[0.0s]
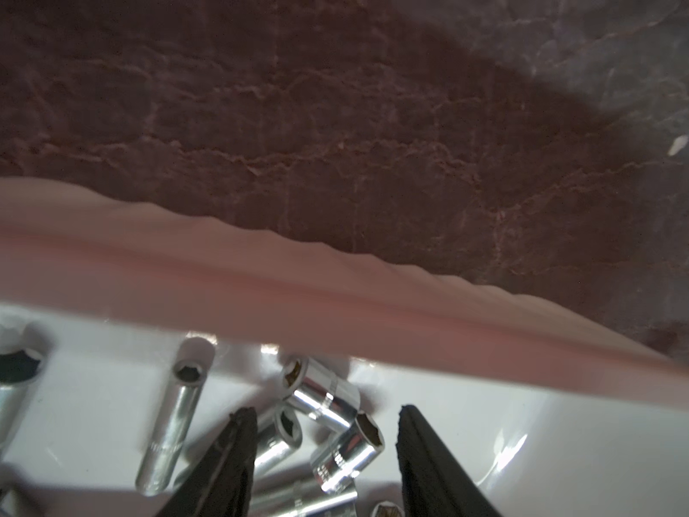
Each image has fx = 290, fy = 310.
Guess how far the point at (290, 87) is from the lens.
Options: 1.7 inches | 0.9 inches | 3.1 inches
3.1 inches
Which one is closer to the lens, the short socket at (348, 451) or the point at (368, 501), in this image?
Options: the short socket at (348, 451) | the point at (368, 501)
the short socket at (348, 451)
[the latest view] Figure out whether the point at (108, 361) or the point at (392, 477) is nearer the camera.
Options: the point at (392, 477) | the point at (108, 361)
the point at (108, 361)
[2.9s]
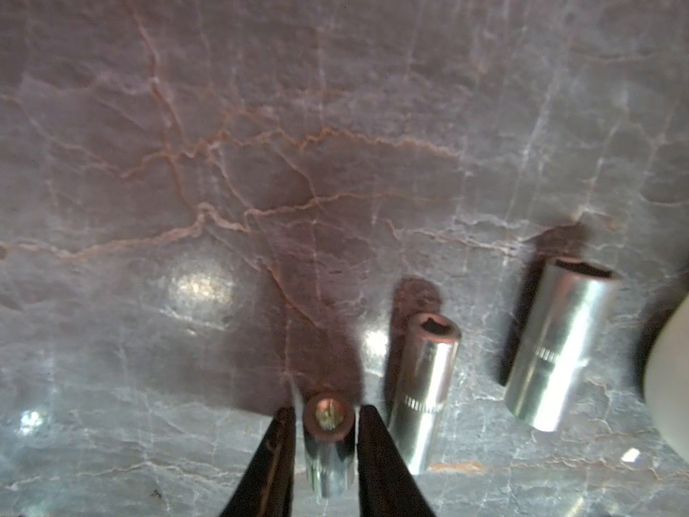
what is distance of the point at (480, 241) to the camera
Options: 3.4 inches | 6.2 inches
3.4 inches
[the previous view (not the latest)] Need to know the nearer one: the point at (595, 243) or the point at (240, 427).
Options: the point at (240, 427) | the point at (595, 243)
the point at (240, 427)
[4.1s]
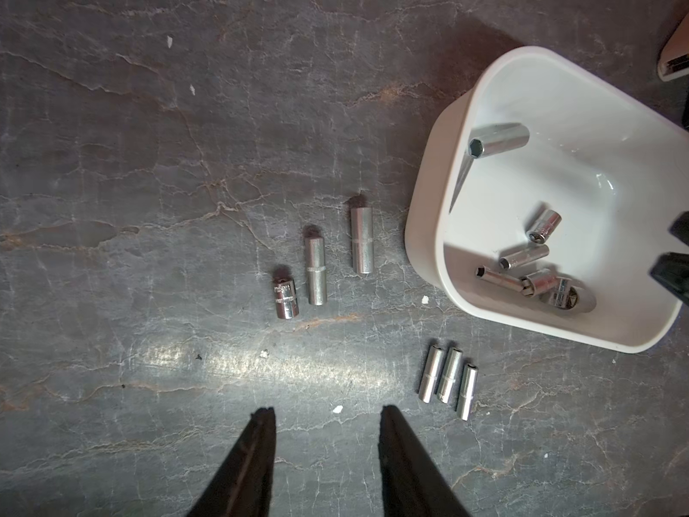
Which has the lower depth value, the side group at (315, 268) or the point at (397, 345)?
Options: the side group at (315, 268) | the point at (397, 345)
the side group at (315, 268)
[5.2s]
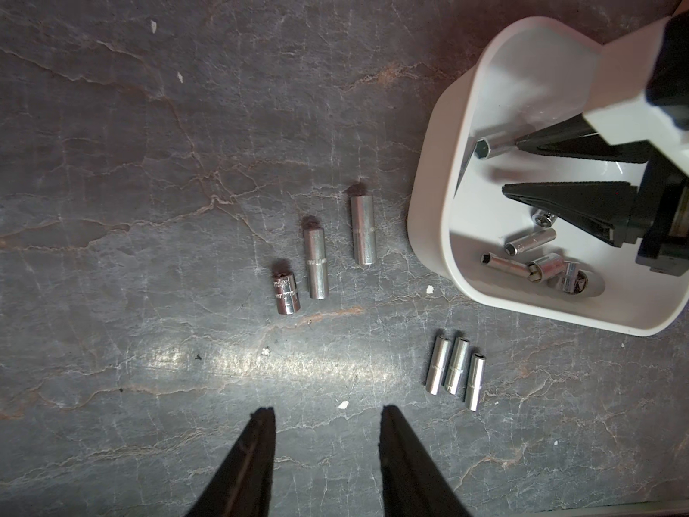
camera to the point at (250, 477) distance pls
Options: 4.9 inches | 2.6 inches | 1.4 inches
2.6 inches
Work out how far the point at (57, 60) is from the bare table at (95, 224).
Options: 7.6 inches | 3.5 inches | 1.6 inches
3.5 inches
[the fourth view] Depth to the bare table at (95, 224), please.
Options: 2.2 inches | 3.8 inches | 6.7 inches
6.7 inches
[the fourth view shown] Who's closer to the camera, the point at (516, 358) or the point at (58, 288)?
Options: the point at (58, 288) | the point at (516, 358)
the point at (58, 288)
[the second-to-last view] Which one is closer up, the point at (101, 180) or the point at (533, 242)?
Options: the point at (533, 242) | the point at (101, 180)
the point at (101, 180)
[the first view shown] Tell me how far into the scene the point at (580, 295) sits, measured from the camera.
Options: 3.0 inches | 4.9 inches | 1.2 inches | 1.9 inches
4.9 inches
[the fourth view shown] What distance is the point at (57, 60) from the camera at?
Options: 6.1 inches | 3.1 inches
6.1 inches
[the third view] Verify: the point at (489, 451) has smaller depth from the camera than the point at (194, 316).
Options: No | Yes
No
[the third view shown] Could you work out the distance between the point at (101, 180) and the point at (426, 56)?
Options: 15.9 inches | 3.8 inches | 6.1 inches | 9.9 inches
9.9 inches
